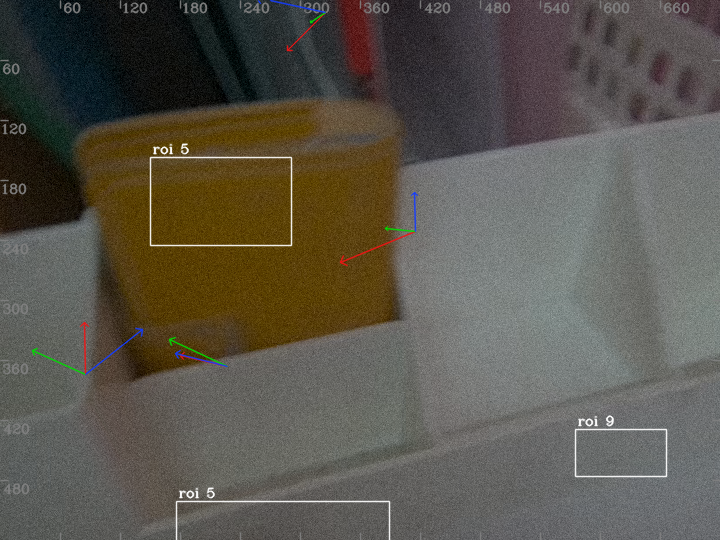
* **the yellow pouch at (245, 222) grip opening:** 7.1cm
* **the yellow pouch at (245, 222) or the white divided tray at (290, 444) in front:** the yellow pouch
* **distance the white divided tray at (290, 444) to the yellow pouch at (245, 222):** 7.4cm
